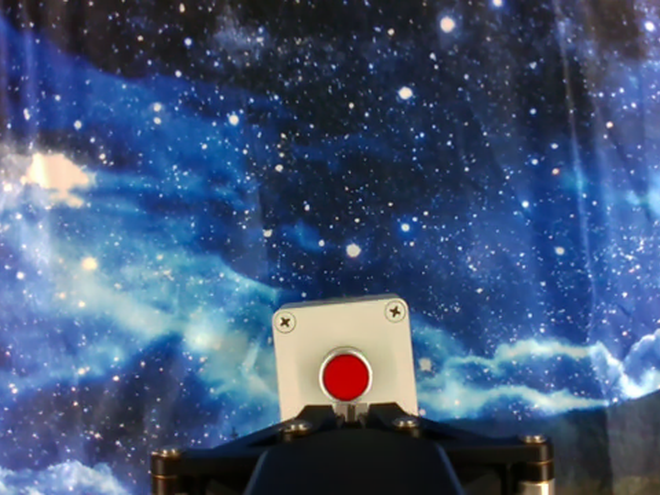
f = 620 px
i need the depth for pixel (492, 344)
38.9cm
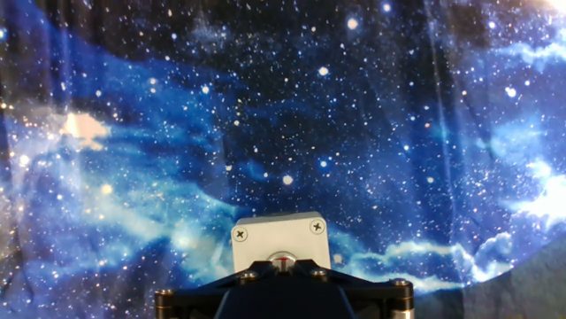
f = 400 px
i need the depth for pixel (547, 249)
37.0cm
